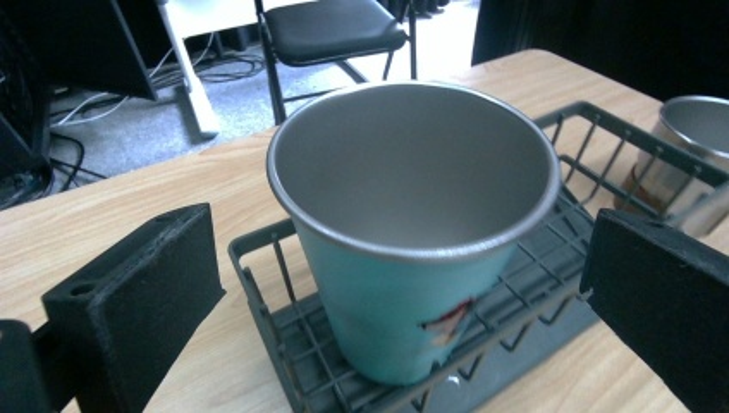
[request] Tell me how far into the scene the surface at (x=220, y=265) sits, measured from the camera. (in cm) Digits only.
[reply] 27.8
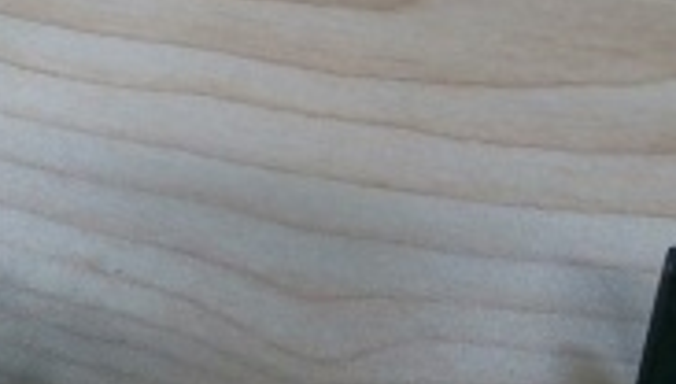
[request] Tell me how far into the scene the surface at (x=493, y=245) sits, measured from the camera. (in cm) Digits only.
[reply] 11.4
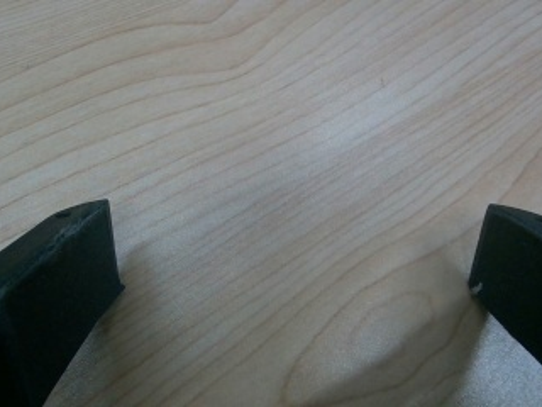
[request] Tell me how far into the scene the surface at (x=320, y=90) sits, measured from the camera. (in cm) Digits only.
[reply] 12.4
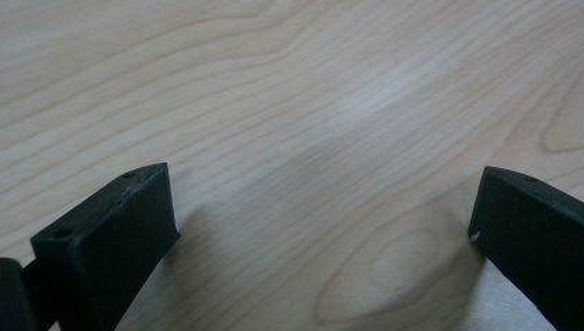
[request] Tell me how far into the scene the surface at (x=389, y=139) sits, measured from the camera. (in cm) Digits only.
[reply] 11.1
